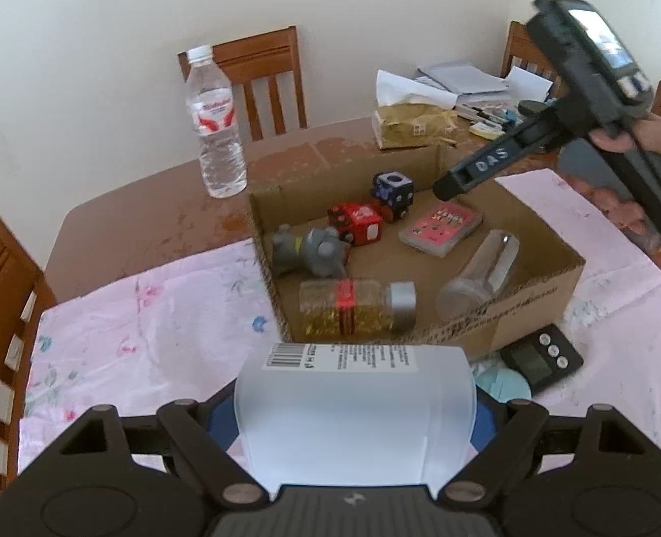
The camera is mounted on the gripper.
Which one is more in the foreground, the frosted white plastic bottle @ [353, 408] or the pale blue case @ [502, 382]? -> frosted white plastic bottle
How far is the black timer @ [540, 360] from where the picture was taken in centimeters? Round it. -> 28
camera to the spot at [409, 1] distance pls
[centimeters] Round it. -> 112
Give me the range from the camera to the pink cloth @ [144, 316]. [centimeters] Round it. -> 37
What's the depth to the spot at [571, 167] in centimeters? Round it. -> 22
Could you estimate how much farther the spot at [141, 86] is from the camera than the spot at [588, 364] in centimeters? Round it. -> 75
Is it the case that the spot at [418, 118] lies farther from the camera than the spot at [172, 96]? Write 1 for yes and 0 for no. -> 0
